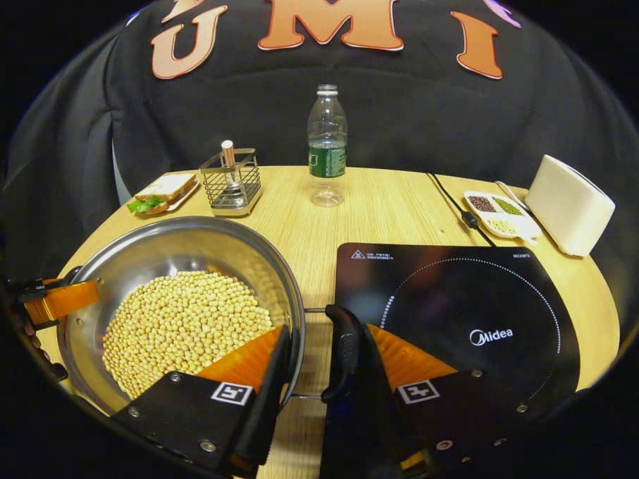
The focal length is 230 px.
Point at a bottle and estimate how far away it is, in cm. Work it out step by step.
Position in the image: (327, 146)
Edges: (308, 145), (346, 145)
Span in pixels = 346 - 308 = 38 px
Actual span ~ 5.9 cm
Distance from the camera = focal length * actual span / span in pixels = 230 * 5.9 / 38 = 35.7 cm
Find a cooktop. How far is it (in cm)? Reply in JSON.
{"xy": [455, 319], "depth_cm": 15.6}
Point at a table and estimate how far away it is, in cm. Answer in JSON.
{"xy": [377, 206], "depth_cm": 40.6}
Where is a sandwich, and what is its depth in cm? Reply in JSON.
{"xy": [162, 192], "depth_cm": 37.5}
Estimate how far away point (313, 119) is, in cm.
30.8
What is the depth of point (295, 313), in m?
0.142
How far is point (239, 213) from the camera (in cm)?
37.7
